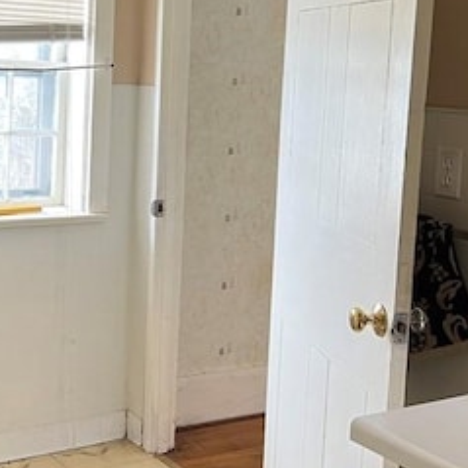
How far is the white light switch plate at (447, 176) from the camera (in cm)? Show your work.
Edge pixels: (449, 146), (445, 197)
Physical size ~ 12.5 cm
Apparent size = sqrt((449 - 445)**2 + (197 - 146)**2) = 51 px
Focal length ~ 900 px
Depth = focal length * physical size / apparent size = 900 * 12.5 / 51 = 220.6 cm
